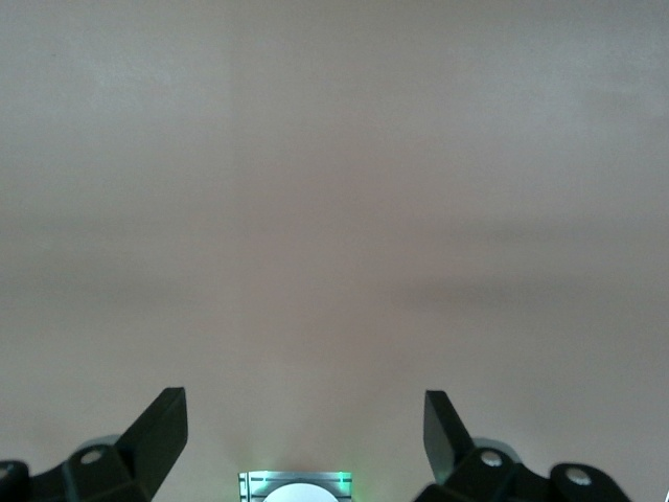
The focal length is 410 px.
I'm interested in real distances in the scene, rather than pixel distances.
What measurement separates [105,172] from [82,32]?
0.559 ft

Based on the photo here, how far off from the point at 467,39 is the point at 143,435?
0.551 m

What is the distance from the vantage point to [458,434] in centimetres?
11.6

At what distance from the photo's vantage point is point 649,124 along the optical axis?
0.537 metres

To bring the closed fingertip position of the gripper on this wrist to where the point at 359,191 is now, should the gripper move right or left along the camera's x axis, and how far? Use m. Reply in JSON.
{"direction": "right", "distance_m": 0.041}

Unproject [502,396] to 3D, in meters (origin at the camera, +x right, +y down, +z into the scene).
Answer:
(0.267, 0.233, 0.650)

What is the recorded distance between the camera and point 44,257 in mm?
577

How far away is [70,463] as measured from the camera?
0.338 feet

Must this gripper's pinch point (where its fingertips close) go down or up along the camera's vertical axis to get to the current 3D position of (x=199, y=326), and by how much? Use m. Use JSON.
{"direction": "down", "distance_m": 0.052}

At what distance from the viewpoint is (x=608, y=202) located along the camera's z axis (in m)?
0.565

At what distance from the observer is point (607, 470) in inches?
27.23

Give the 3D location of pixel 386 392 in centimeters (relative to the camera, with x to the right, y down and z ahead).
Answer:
(7.8, 22.4, 64.5)

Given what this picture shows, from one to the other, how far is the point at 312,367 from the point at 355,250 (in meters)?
0.201

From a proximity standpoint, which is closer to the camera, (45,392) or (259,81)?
(259,81)

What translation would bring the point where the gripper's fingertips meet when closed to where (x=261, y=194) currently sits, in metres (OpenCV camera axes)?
(-0.092, -0.140, 0.390)

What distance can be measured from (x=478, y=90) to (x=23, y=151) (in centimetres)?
60.8

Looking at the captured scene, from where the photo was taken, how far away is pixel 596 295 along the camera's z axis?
60.3 cm

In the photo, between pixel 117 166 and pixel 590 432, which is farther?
pixel 590 432

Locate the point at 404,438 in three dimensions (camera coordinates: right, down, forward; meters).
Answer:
(0.111, 0.310, 0.671)

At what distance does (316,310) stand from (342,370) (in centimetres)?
11.1

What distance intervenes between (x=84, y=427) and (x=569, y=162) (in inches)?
33.31

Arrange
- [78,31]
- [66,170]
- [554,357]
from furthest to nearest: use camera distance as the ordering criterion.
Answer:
[554,357], [66,170], [78,31]

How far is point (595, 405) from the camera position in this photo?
0.656 m

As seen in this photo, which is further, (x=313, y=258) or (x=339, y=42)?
(x=313, y=258)

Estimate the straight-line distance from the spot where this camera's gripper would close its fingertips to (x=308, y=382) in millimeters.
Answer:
497

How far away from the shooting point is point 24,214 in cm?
56.0

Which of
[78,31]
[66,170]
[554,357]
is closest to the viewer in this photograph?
[78,31]
